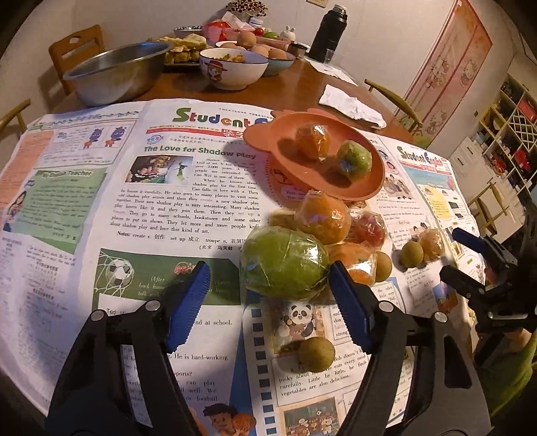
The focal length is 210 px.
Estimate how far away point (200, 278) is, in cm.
9.5
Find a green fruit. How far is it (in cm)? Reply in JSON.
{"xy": [284, 264], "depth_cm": 10.7}
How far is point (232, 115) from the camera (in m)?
0.231
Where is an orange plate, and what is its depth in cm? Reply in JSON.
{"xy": [278, 129], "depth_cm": 21.4}
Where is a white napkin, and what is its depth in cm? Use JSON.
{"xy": [334, 97], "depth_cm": 38.9}
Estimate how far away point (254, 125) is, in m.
0.193
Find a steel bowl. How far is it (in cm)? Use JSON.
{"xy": [120, 74], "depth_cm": 16.6}
